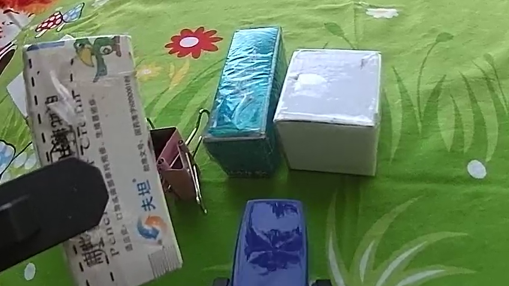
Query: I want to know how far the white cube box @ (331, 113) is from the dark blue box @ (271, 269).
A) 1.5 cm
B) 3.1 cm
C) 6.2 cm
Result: C
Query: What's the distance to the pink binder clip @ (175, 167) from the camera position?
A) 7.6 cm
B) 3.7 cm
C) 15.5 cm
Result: C
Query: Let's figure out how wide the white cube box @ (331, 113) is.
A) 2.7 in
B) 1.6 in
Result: B
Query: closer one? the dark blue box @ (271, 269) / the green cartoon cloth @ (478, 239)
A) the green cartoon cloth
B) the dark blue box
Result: B
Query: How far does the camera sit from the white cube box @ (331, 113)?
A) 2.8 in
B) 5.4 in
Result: B
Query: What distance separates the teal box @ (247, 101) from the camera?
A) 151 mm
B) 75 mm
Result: A
